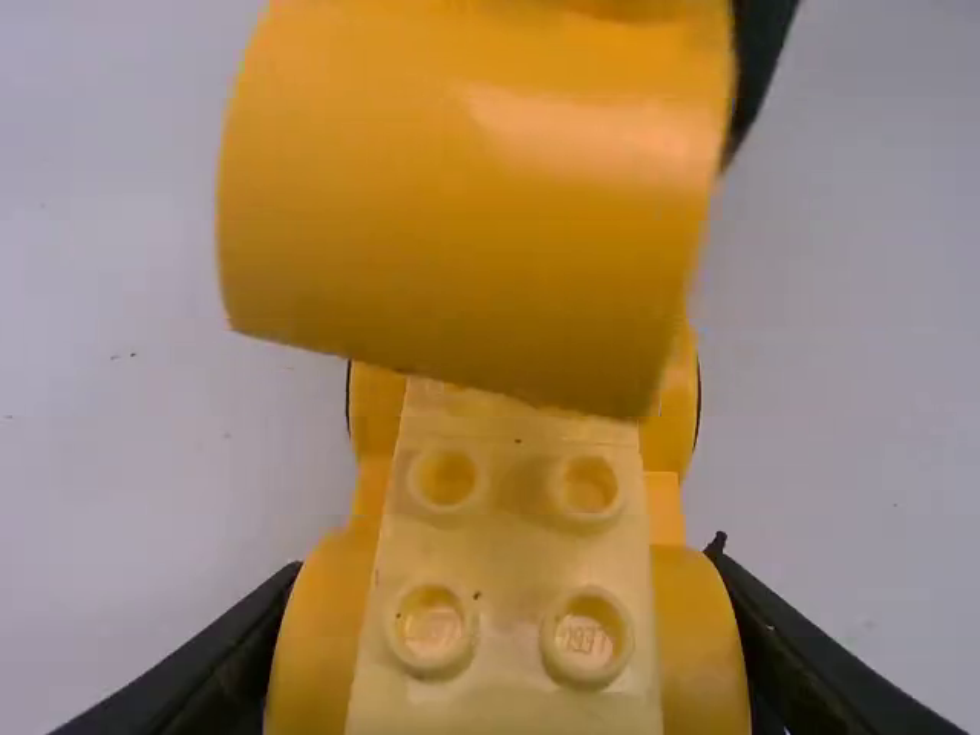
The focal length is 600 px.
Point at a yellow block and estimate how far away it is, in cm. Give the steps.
Location: (464, 187)
Endpoints: (225, 132), (705, 214)
Span in the image = sqrt((705 - 225)^2 + (214 - 132)^2) = 487 px
True span: about 3.1 cm
Depth = focal length * true span / span in the image = 600 * 3.1 / 487 = 3.8 cm
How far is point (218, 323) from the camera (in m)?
0.140
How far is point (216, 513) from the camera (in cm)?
11.4
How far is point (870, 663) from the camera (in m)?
0.100
